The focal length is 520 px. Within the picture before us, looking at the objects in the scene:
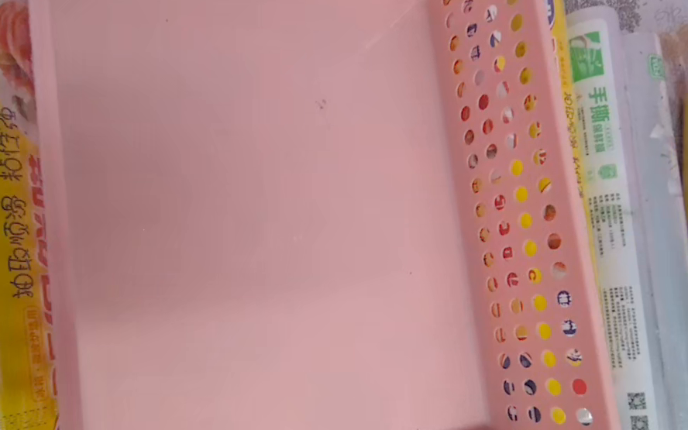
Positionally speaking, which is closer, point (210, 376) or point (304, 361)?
point (210, 376)

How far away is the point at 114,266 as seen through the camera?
239 millimetres

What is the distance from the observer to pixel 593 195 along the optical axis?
0.37m

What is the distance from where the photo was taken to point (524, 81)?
311mm

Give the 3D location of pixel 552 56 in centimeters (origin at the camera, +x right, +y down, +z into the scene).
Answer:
(11.2, -7.8, 30.1)

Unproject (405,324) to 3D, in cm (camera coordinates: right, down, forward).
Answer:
(3.6, 6.3, 30.7)

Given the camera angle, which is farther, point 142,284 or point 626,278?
point 626,278

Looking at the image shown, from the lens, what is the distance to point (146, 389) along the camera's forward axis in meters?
0.23

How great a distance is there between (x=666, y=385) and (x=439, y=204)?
0.19 meters

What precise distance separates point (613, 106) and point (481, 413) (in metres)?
0.22

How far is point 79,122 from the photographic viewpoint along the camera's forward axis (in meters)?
0.25

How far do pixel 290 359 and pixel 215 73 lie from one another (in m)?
0.15

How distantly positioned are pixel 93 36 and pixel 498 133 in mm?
226

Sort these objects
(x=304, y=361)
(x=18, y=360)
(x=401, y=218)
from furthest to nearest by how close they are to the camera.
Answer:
(x=401, y=218) > (x=304, y=361) > (x=18, y=360)

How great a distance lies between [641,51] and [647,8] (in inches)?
5.16

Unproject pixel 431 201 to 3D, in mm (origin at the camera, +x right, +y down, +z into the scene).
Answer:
(55, -6, 337)

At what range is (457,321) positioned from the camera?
12.78 inches

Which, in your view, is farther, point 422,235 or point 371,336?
point 422,235

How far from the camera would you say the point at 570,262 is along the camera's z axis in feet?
0.92

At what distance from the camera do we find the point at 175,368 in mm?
240

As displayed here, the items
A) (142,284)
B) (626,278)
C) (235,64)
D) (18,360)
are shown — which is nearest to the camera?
(18,360)

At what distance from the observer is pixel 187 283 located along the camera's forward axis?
253 mm

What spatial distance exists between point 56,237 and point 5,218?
4.7cm
